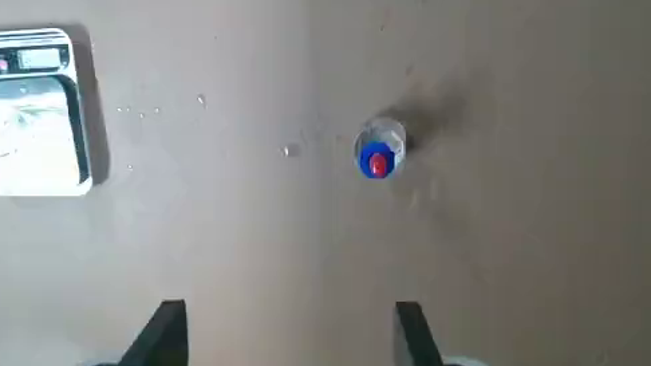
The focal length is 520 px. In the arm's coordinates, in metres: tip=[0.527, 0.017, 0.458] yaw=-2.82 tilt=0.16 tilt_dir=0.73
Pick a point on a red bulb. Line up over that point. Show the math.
Red bulb: at (378, 165)
Going straight down, the gripper lands at: (375, 114)
Error right in the image ≈ 0.010 m
Error up in the image ≈ -0.034 m
Image right, in the arm's axes = (cos(yaw), sin(yaw)) = (cos(-2.82), sin(-2.82)) = (-0.949, -0.316)
Image up, in the arm's axes = (-sin(yaw), cos(yaw)) = (0.316, -0.949)
Move = error right * image right + error up * image up = 0.010 * (-0.949, -0.316) + (-0.034) * (0.316, -0.949) = (-0.020, 0.029) m
Goal = tip + move = (0.527, 0.017) + (-0.020, 0.029) = (0.507, 0.046) m
Distance to move = sqrt((-0.020)^2 + 0.029^2) = 0.035 m
Lined up to begin with (within 0.02 m)? 0.035 >= 0.02, so no
